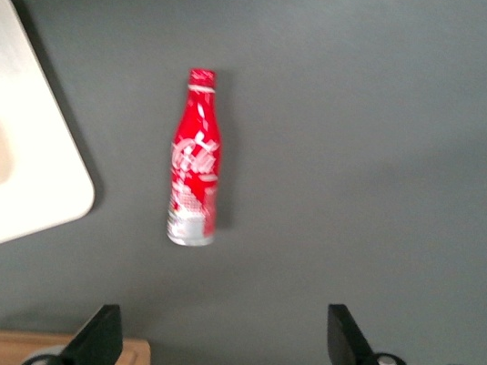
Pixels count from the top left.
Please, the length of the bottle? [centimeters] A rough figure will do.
19

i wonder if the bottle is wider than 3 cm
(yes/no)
Yes.

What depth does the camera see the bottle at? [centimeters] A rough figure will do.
35

